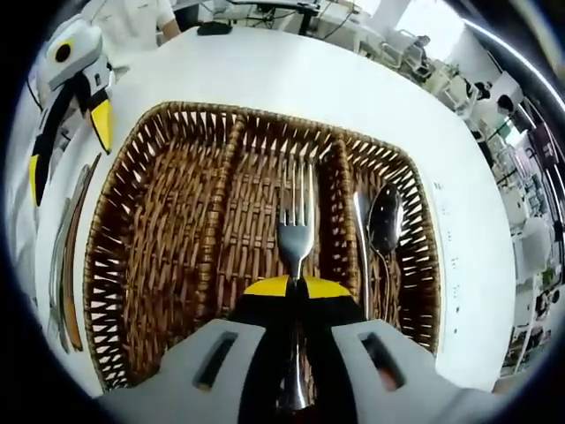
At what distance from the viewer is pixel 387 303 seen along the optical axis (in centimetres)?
12.9

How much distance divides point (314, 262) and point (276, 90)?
22.3cm

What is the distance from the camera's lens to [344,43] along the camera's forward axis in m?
1.43

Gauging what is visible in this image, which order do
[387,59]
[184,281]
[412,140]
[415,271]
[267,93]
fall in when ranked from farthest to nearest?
[387,59] → [412,140] → [267,93] → [415,271] → [184,281]

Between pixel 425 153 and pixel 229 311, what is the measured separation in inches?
13.95

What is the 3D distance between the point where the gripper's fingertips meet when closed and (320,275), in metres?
0.01

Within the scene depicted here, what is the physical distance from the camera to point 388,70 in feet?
1.49

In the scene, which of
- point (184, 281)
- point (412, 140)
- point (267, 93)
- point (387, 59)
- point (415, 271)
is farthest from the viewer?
point (387, 59)

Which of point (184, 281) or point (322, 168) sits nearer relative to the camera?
point (184, 281)

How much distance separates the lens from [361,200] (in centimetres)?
16.1

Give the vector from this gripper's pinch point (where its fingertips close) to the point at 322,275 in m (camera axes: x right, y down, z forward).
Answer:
(0.011, 0.001, 0.001)

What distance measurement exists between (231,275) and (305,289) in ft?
0.18

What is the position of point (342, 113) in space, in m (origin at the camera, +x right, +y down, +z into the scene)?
(0.071, -0.119, 0.239)

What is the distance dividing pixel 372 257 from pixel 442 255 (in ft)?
0.44

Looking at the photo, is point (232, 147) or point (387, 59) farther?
point (387, 59)

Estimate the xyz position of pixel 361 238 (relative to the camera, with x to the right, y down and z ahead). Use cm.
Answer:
(5.6, 3.3, 14.4)

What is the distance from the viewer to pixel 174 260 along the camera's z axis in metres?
0.11

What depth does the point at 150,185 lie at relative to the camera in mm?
125

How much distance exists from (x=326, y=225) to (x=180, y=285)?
118 millimetres

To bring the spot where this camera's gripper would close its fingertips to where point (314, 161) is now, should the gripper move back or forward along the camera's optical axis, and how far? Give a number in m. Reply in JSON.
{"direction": "forward", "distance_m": 0.039}

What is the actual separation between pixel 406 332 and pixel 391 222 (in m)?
0.11

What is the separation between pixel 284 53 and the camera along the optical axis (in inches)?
12.08

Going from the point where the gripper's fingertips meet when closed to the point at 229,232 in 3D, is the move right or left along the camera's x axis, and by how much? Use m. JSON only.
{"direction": "left", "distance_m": 0.057}

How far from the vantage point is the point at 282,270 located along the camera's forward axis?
0.413ft

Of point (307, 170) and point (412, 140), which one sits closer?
point (307, 170)

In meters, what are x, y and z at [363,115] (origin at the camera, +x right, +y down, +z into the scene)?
(0.108, -0.126, 0.253)

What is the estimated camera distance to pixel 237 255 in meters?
0.12
